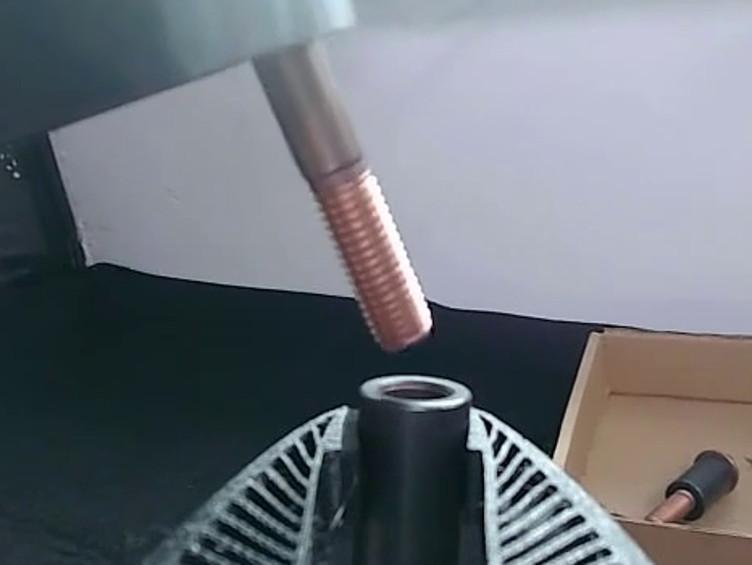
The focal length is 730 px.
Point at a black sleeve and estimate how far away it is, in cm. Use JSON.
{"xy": [412, 488], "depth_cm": 12.4}
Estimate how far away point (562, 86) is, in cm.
45.6
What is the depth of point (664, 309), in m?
0.482
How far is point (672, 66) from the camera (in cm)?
42.3
